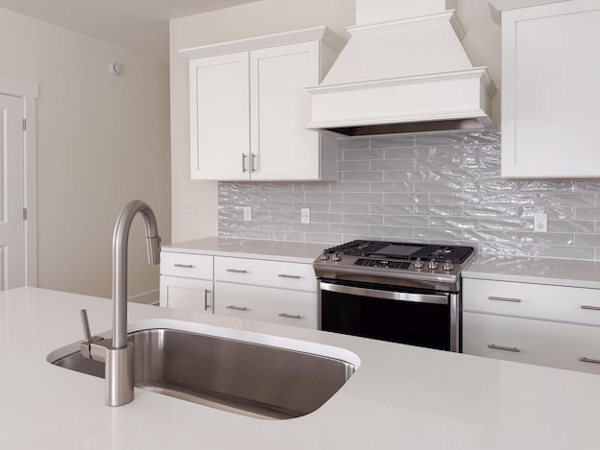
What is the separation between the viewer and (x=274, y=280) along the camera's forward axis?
116 inches

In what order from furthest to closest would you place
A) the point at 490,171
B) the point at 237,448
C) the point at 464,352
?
the point at 490,171 → the point at 464,352 → the point at 237,448

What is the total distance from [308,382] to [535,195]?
213cm

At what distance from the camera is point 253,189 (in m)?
3.73

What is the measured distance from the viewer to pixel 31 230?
403cm

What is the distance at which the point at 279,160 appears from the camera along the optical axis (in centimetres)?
321

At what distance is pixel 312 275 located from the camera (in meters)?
2.81

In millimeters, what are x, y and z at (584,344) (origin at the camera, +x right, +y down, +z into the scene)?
(1280, 541, 2168)

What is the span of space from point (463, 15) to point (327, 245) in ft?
5.59

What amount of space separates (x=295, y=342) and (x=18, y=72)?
12.3 feet

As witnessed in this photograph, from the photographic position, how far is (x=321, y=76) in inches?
120

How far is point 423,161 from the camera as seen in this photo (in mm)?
3088

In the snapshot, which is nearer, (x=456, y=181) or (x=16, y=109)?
(x=456, y=181)

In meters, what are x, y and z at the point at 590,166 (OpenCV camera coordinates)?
(1.42, -0.29, 2.35)

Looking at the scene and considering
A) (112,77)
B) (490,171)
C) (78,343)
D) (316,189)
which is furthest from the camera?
(112,77)

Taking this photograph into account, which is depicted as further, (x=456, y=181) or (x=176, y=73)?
(x=176, y=73)

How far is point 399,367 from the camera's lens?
44.9 inches

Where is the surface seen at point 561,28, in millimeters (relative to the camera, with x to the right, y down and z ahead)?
(1292, -974, 2383)

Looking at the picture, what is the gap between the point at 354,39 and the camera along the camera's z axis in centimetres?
284

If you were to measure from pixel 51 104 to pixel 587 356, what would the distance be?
4.31 meters

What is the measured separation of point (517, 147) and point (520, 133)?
2.7 inches

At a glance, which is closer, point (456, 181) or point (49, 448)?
point (49, 448)

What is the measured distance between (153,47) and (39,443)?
4.69m
